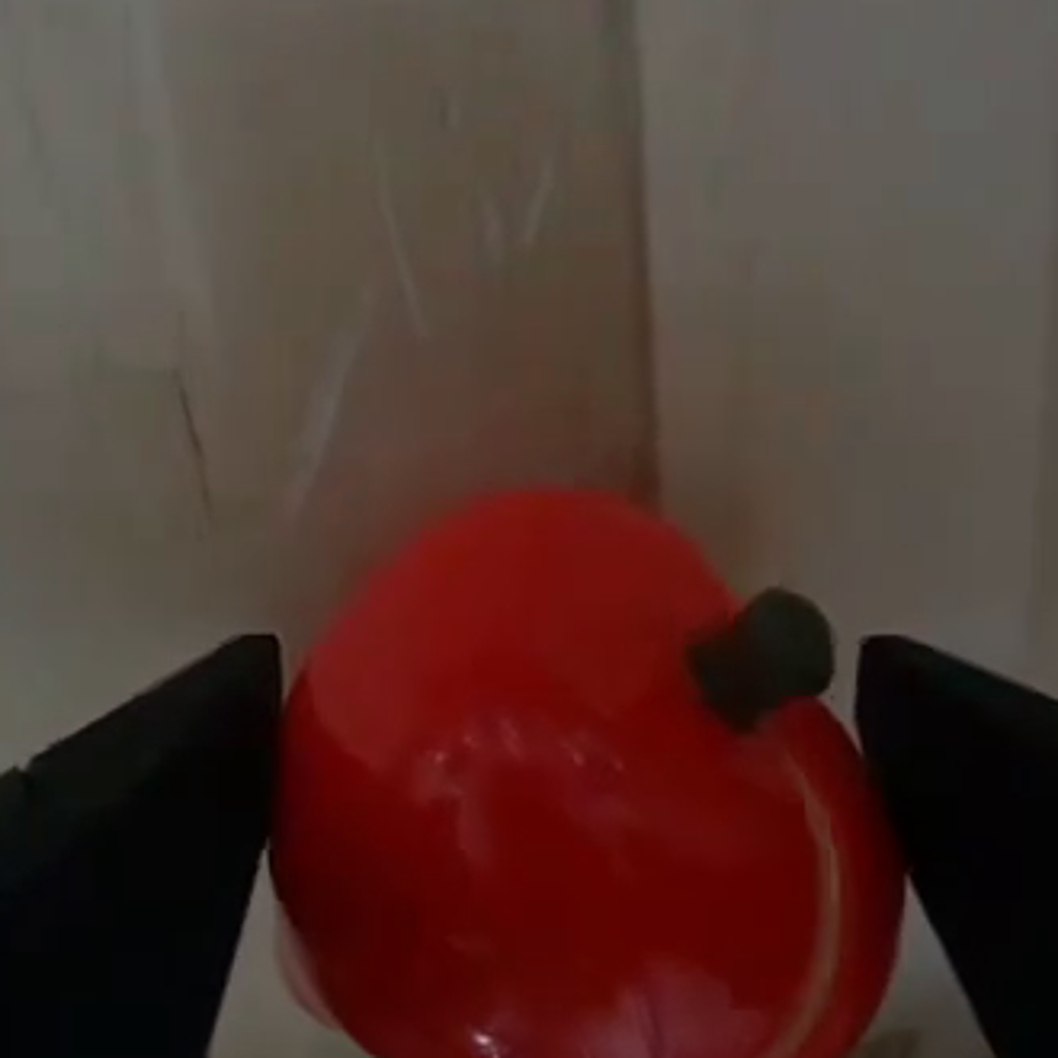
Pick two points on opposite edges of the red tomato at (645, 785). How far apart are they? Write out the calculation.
Physical size ≈ 5.2 cm
Edges: (280, 785), (873, 785)
Apparent size = 873 - 280 = 593 px
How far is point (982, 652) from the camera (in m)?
0.131
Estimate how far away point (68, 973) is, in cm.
6.3
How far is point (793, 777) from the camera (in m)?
0.085
